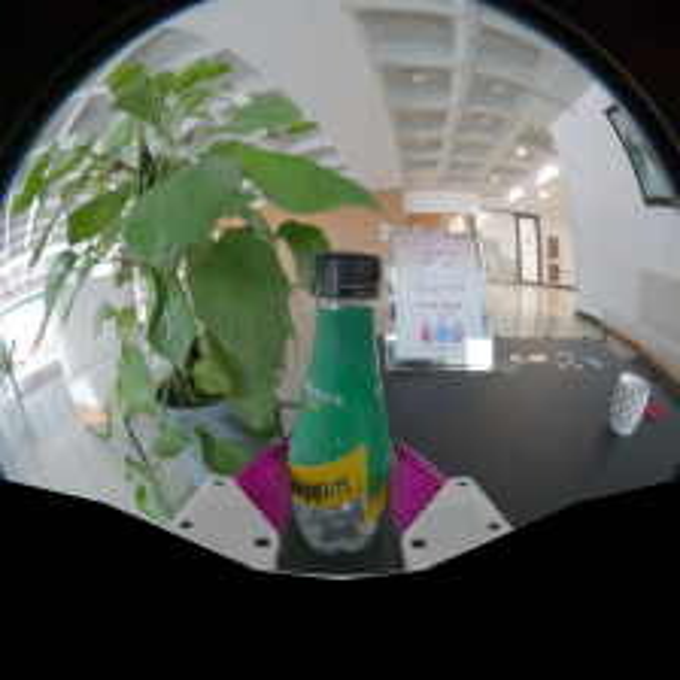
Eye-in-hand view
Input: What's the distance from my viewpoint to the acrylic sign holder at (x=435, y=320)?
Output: I'd say 0.560 m.
